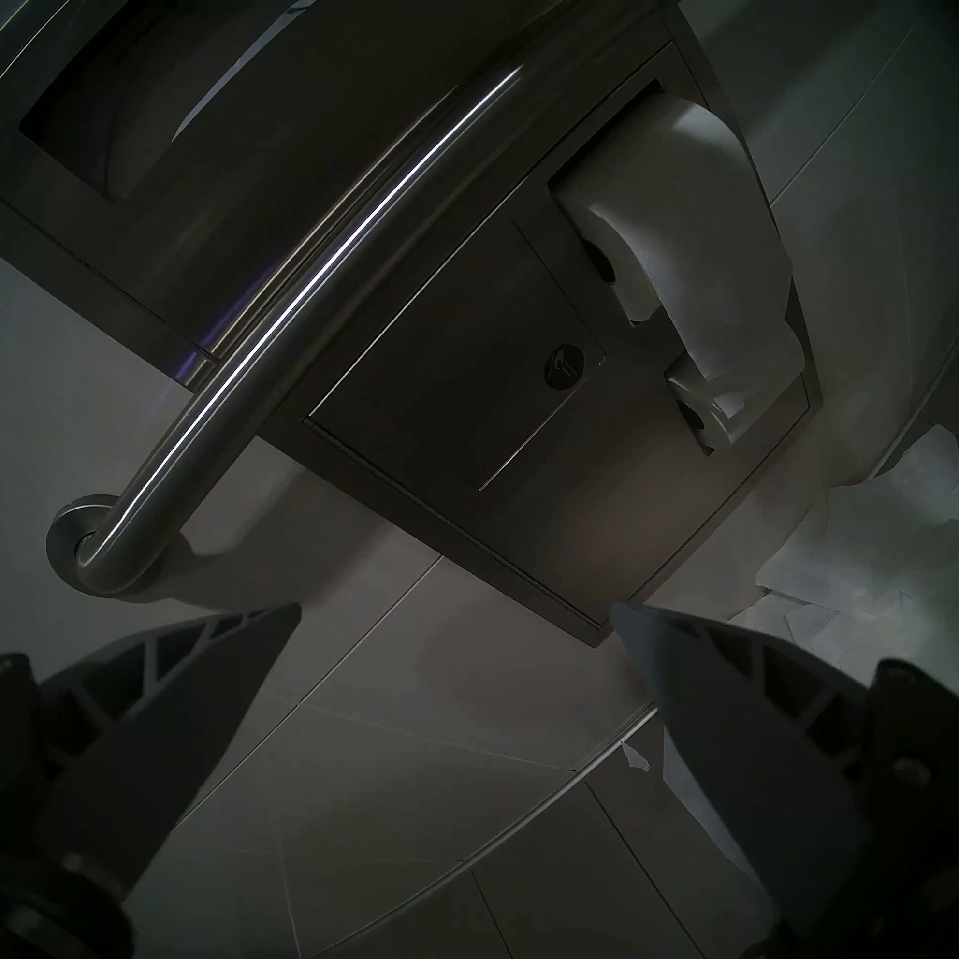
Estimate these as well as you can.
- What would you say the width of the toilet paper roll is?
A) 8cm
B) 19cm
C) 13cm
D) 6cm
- C) 13cm
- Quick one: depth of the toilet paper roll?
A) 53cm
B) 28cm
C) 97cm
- B) 28cm
